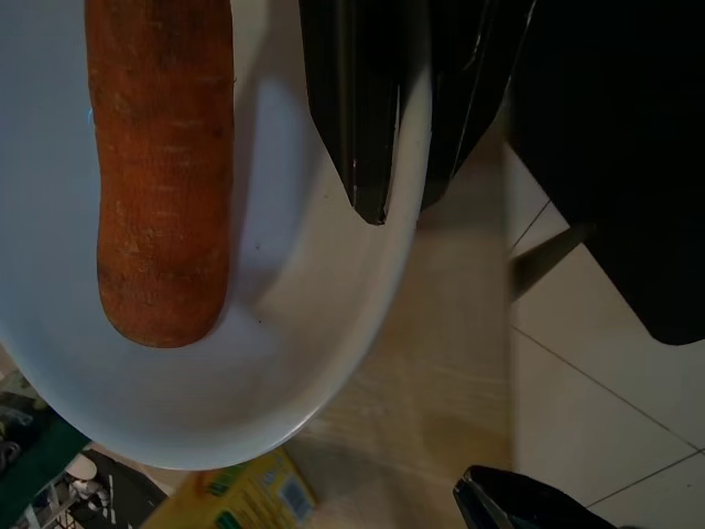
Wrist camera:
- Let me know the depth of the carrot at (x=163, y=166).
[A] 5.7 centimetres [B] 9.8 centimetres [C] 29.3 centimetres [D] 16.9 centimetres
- [B]
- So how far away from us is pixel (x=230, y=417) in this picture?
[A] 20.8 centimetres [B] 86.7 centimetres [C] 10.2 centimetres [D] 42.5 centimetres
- [C]
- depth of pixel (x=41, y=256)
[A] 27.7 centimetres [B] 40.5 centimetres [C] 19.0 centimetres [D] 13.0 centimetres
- [D]
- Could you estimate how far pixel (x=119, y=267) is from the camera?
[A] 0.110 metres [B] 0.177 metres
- [A]
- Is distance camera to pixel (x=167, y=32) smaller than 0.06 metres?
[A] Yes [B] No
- [B]
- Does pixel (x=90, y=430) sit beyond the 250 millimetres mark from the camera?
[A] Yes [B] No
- [B]
